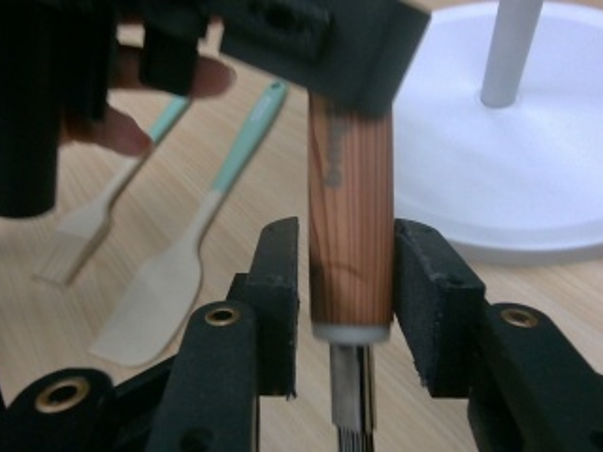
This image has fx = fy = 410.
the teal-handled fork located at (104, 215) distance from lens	9.9in
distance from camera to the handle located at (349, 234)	3.4in
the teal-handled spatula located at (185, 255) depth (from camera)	8.9in
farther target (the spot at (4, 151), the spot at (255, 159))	the spot at (255, 159)
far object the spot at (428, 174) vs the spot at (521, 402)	the spot at (428, 174)
